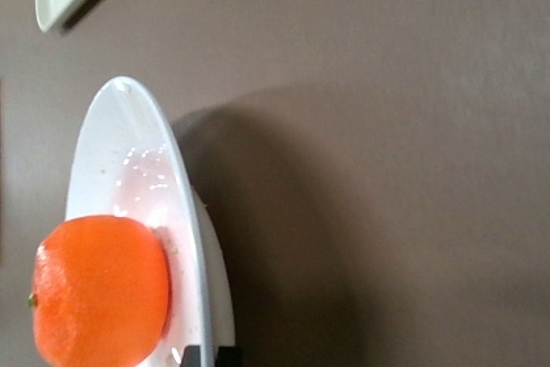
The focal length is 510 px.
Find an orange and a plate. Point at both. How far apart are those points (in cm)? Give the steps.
Orange: pixel (99, 286), depth ~ 20.3 cm
Plate: pixel (129, 170), depth ~ 24.6 cm
Difference across the image ~ 4.8 cm
Depth difference = 24.6 - 20.3 = 4.3 cm
Distance = sqrt(difference across the image**2 + depth difference**2) = sqrt(4.8**2 + 4.3**2) = 6.4 cm
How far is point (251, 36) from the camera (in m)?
0.216
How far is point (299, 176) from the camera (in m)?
0.191
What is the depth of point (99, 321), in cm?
20.0
